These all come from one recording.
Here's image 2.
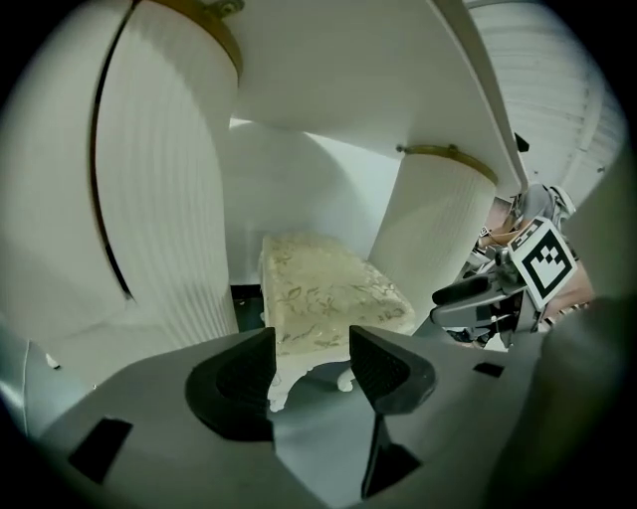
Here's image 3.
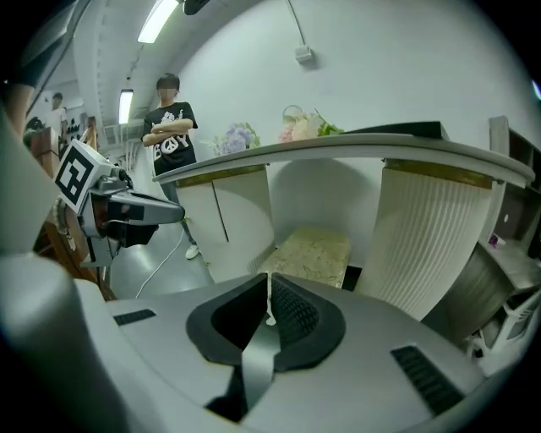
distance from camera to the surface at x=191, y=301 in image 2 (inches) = 6.4
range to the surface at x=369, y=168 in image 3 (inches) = 19.7
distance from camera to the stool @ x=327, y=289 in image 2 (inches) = 9.1
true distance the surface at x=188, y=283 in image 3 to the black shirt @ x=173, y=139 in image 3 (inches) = 44.7
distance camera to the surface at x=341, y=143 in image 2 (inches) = 19.5
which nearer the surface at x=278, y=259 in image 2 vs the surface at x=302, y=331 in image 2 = surface at x=302, y=331 in image 2
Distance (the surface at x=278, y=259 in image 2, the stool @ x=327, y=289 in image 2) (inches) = 4.8
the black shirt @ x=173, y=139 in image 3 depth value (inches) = 30.0
